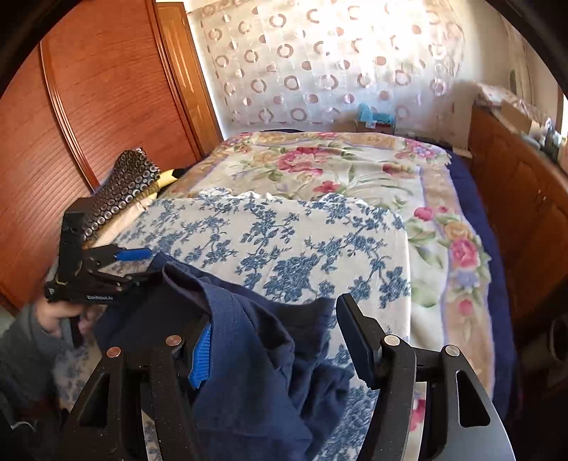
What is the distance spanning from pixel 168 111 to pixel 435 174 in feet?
4.679

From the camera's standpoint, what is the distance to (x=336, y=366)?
0.541 feet

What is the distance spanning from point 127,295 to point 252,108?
2133 mm

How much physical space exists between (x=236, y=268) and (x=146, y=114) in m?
1.134

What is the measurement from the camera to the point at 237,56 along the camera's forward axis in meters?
1.449

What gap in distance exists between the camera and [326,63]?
4.335 ft

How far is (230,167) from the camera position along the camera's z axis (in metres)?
1.083

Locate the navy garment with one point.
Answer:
(256, 355)

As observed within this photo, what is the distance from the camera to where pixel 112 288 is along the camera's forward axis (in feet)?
0.622

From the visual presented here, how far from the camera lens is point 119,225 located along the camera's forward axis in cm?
38.0

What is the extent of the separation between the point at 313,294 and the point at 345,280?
0.038 meters

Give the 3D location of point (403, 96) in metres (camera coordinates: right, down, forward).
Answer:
(0.937, -1.148, 1.279)

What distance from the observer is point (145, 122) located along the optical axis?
86.3 cm

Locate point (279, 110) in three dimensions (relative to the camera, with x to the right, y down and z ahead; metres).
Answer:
(-0.054, -1.218, 1.798)

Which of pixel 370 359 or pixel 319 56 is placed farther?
pixel 319 56

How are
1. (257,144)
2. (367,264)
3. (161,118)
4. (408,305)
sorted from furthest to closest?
(257,144)
(161,118)
(367,264)
(408,305)

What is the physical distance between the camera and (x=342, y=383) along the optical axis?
15.4 centimetres

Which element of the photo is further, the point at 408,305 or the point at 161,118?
the point at 161,118
